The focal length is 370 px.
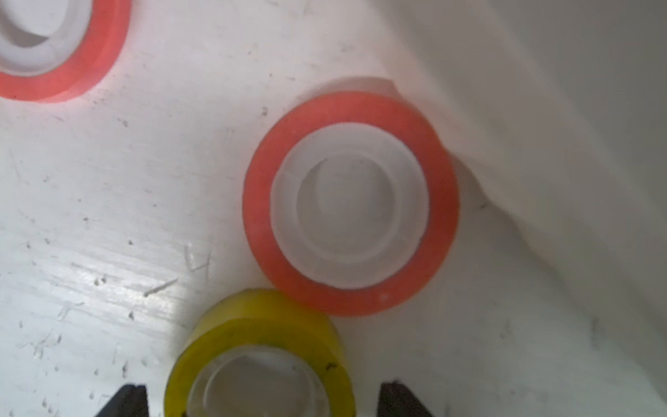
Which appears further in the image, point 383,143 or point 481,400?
point 481,400

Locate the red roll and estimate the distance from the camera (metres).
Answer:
(351,203), 0.102 metres

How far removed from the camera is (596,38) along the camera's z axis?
4.01 inches

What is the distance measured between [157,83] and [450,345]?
10.7cm

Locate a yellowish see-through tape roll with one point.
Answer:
[259, 407]

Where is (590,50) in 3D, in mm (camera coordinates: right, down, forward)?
(60, -36, 102)

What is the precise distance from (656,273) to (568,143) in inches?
1.57

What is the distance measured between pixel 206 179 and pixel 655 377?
5.21 inches

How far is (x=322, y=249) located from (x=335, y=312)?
1.6 centimetres

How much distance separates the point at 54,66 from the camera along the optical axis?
0.267 ft

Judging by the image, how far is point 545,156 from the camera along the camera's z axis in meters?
0.106

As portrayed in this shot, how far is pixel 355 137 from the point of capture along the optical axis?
96 millimetres

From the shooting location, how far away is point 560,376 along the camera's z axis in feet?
0.392

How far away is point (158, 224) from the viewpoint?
9.9 cm

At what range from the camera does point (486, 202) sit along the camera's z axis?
0.108m

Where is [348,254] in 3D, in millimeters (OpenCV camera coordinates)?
(3, 11, 103)

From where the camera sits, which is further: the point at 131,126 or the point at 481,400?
the point at 481,400

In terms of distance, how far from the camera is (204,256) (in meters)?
0.102
